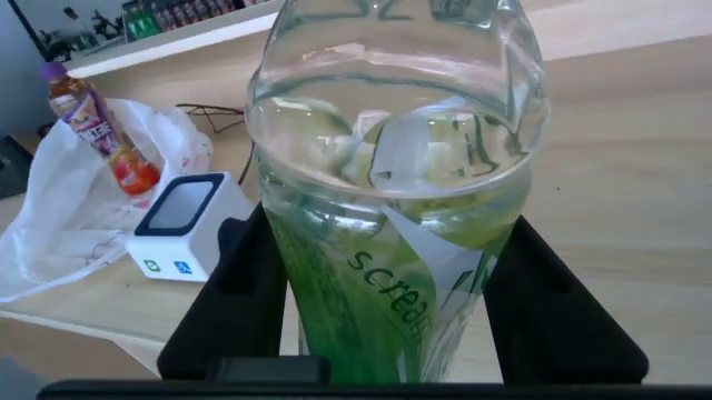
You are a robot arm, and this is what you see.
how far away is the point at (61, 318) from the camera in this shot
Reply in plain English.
By my estimate, the point at (61, 318) is 43.2 centimetres from the camera.

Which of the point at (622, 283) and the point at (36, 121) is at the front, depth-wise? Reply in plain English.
For the point at (622, 283) versus the point at (36, 121), closer to the camera is the point at (622, 283).

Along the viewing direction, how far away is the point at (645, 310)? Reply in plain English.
From where the picture was taken, the point at (645, 310) is about 25.6 centimetres away.

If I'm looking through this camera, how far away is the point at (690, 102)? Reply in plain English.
Looking through the camera, the point at (690, 102) is about 38.5 centimetres away.

